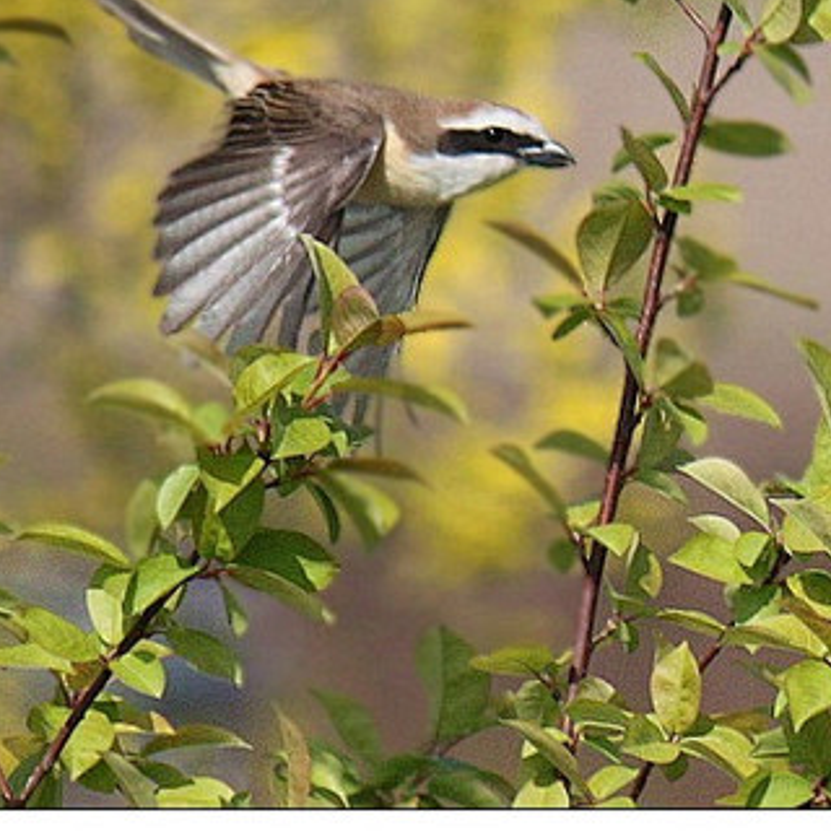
Which object lies further away from the lens, the leafy branch @ (679,175) or the bird @ (307,185)? -> The bird
